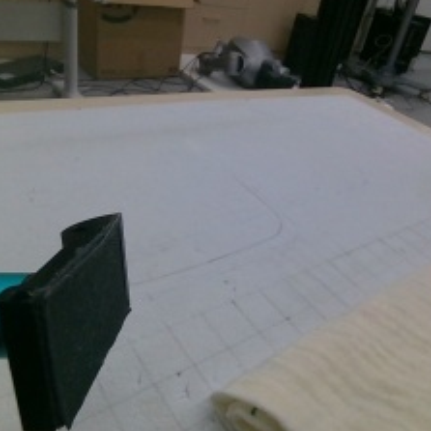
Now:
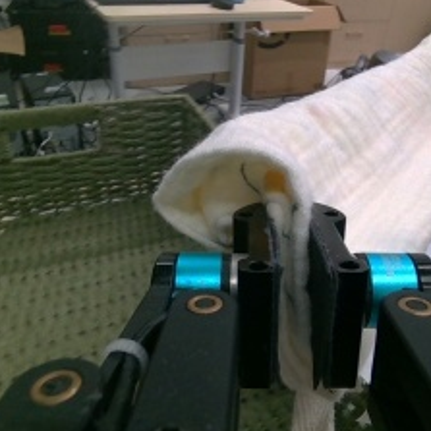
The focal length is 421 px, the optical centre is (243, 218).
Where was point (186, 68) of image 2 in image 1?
[3, 32]
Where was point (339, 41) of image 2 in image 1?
[194, 24]
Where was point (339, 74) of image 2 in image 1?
[195, 58]
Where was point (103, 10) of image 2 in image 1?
out of view
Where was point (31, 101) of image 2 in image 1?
out of view
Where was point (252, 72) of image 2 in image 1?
[96, 48]
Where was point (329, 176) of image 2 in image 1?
out of view
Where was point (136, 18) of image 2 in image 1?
out of view
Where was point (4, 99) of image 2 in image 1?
out of view
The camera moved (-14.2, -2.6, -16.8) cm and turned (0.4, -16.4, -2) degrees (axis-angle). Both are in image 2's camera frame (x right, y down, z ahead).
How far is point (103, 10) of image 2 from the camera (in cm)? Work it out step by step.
In image 1: out of view, so can't triangulate
Depth ≈ 135.9 cm
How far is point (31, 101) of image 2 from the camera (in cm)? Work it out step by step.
In image 1: out of view, so can't triangulate
Depth ≈ 153.5 cm
